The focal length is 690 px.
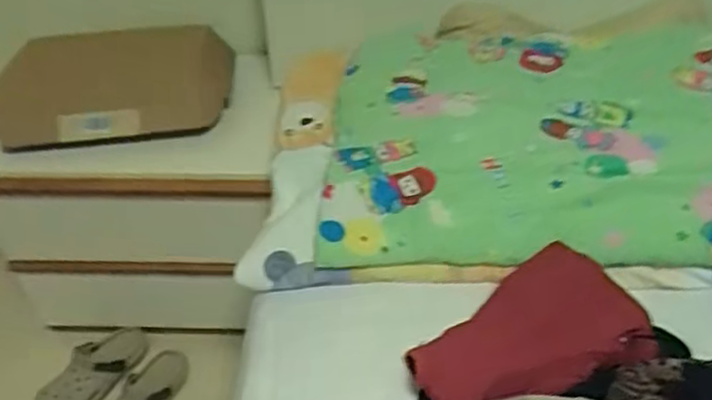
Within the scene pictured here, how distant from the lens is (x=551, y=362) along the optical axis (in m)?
0.762

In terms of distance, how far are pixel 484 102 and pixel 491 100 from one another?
14mm

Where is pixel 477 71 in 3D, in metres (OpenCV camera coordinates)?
(0.193, -0.204, 1.080)

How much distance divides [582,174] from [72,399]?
1.063m

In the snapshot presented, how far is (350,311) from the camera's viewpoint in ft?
3.152

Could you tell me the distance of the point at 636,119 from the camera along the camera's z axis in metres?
0.973

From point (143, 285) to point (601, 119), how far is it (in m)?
0.924

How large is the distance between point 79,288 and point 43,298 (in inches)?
3.49

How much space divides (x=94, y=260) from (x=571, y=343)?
0.942 metres

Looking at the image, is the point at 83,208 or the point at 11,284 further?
the point at 11,284

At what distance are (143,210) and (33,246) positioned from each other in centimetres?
24.9

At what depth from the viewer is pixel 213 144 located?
4.390 ft

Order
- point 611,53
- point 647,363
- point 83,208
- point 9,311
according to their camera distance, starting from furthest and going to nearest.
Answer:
point 9,311 → point 83,208 → point 611,53 → point 647,363

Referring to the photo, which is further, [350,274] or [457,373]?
[350,274]

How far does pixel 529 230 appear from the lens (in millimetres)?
890

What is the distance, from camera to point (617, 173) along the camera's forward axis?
0.908m

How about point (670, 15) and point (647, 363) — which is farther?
point (670, 15)

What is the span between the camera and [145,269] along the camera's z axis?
1356mm

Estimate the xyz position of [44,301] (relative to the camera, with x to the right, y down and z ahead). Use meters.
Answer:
(-0.631, 0.205, 1.435)

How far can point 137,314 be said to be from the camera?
145.6 cm

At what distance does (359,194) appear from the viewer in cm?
90.5

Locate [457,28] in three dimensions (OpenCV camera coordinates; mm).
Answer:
(182, -308, 1220)

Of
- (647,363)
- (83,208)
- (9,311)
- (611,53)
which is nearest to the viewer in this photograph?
(647,363)
